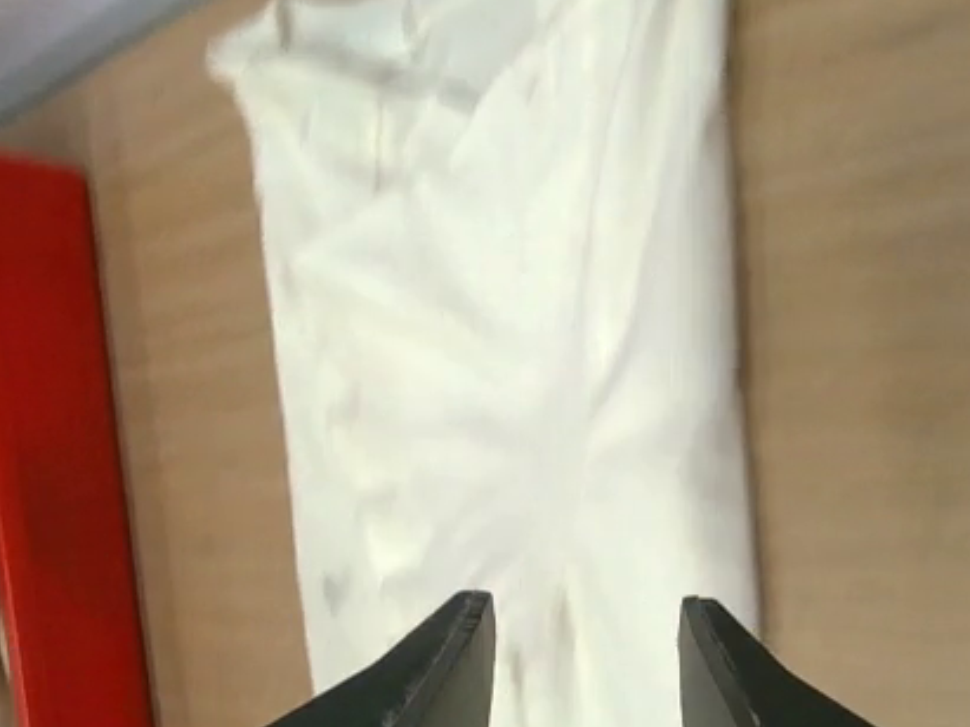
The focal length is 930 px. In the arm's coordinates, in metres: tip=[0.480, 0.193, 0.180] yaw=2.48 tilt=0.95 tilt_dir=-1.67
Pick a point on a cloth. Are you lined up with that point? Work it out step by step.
Cloth: at (492, 182)
Where the gripper would land if lowered straight down: (906, 513)
Error right in the image: about -0.153 m
Error up in the image: about 0.112 m
Image right, in the arm's axes = (cos(yaw), sin(yaw)) = (cos(2.48), sin(2.48)) = (-0.789, 0.614)
Image up, in the arm's axes = (-sin(yaw), cos(yaw)) = (-0.614, -0.789)
Move = error right * image right + error up * image up = -0.153 * (-0.789, 0.614) + 0.112 * (-0.614, -0.789) = (0.052, -0.182) m
New position = tip + move = (0.480, 0.193) + (0.052, -0.182) = (0.532, 0.011) m
Distance to move = sqrt(0.052^2 + (-0.182)^2) = 0.189 m
Lined up (within 0.02 m)? 0.189 >= 0.02, so no
